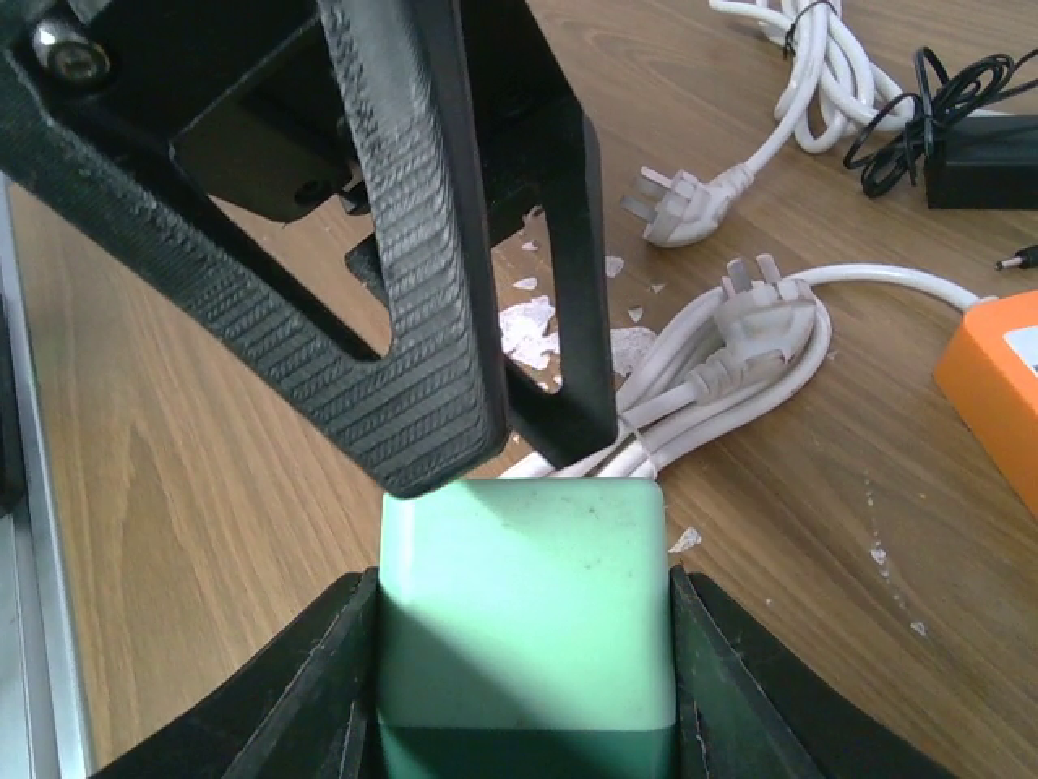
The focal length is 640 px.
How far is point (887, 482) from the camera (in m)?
0.22
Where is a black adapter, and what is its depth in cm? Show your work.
Location: (982, 166)
Edges: (981, 117), (981, 208)
Apparent span = 208 - 117 = 91 px
Actual span ≈ 3.8 cm
Depth = focal length × actual span / apparent span = 640 × 3.8 / 91 = 26.7 cm
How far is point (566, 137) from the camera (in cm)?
14.1
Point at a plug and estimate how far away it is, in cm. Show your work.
Location: (683, 211)
Edges: (625, 208), (730, 205)
Apparent span = √((730 - 625)² + (208 - 205)²) = 105 px
Actual span ≈ 4.8 cm
Depth = focal length × actual span / apparent span = 640 × 4.8 / 105 = 29.3 cm
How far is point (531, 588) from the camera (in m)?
0.09
